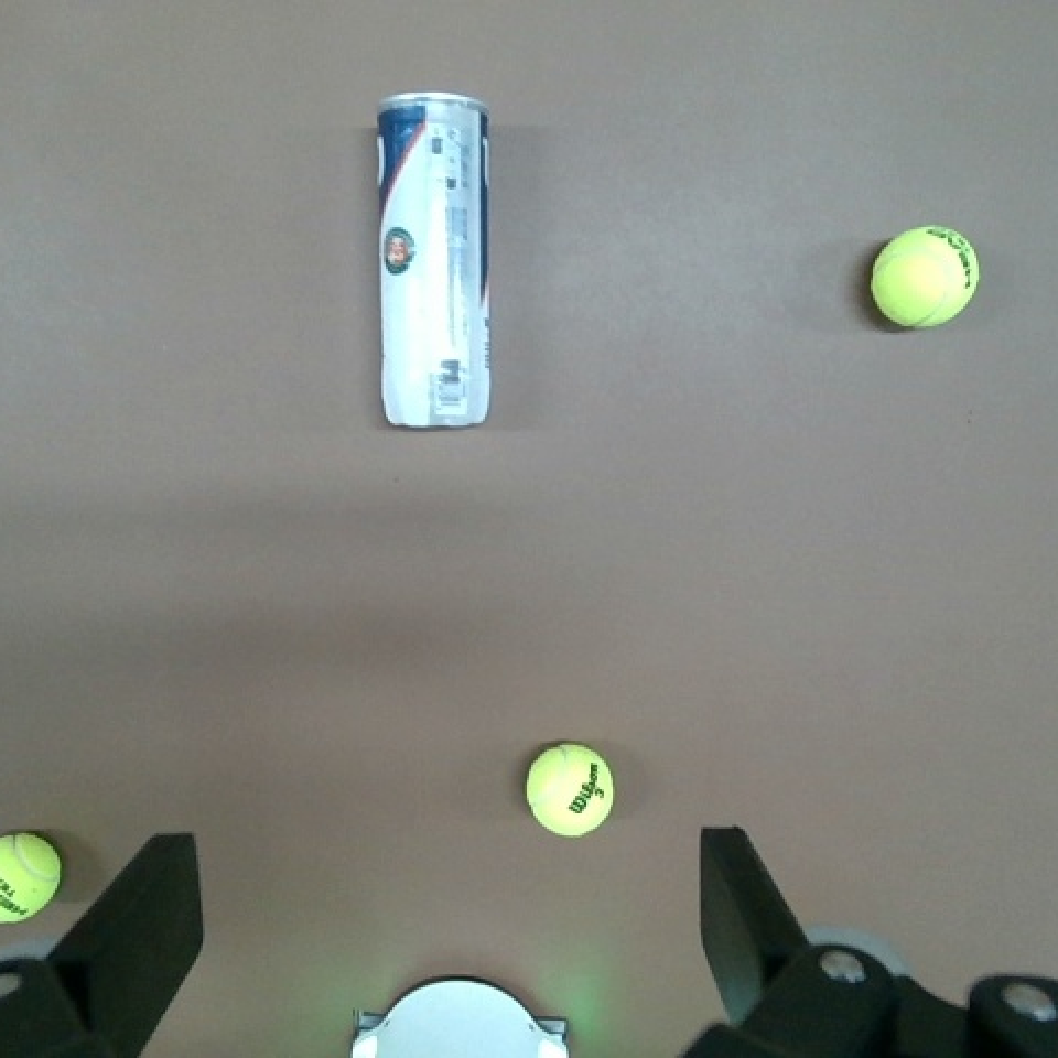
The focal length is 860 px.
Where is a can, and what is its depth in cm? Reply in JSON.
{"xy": [437, 347], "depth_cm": 56.3}
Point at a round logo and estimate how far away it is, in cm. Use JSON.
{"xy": [397, 252], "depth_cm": 55.8}
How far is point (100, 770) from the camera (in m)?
0.71
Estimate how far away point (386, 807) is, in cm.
71.0
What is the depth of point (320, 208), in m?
0.61
